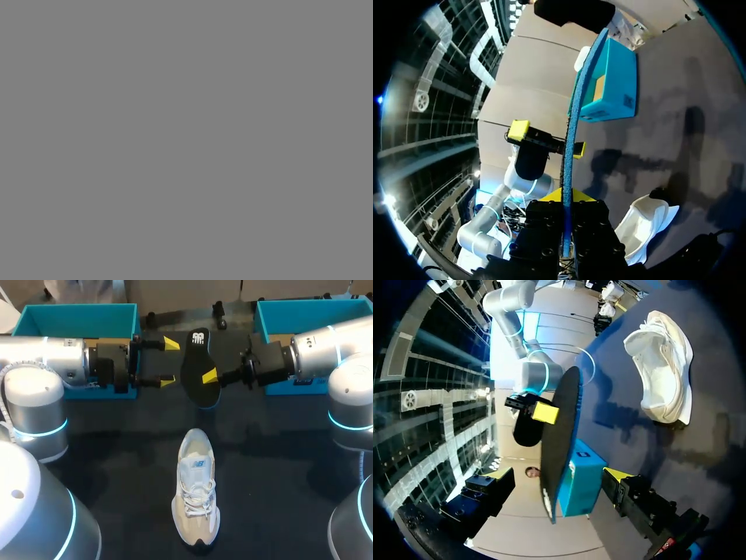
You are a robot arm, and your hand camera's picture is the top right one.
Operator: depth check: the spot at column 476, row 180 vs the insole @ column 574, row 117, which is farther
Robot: spot at column 476, row 180
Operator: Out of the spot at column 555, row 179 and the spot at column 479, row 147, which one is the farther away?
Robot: spot at column 555, row 179
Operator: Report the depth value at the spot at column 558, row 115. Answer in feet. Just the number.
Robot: 5.7
